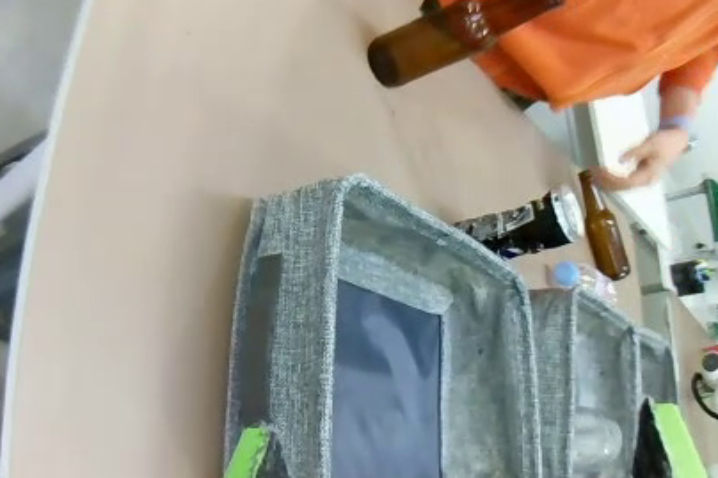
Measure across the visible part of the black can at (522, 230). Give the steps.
Actual size ~ 4.6 cm
Endpoints: (515, 208), (531, 253)
Size in pixels = sqrt((531 - 515)**2 + (253 - 208)**2) = 48 px
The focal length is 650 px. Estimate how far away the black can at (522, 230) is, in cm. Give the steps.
Depth = focal length * actual size / size in pixels = 650 * 4.6 / 48 = 62.3 cm
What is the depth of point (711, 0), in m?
0.677
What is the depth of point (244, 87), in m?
0.469
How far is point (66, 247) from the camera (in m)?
0.334
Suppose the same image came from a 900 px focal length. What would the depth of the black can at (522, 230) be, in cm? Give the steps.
Depth = focal length * actual size / size in pixels = 900 * 4.6 / 48 = 86.2 cm
